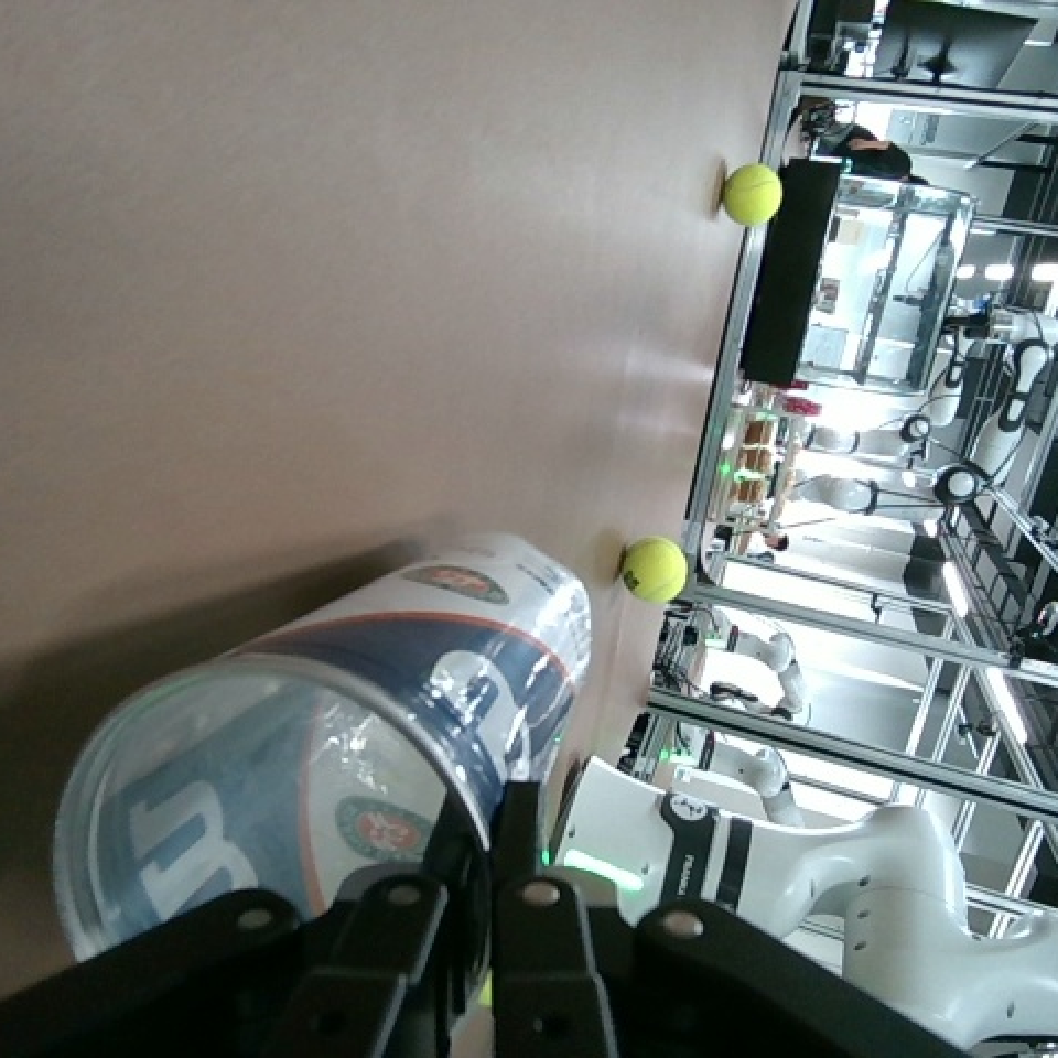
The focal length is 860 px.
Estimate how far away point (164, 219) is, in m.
0.161
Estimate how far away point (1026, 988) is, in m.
0.724
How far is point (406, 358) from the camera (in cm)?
27.8
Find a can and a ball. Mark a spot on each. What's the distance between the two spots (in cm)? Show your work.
Can: at (298, 761), depth ≈ 20.5 cm
Ball: at (752, 192), depth ≈ 97.4 cm
Difference across the image ≈ 53.8 cm
Depth difference = 97.4 - 20.5 = 76.9 cm
Total distance = √(difference across the image² + depth difference²) = √(53.8² + 76.9²) = 93.9 cm
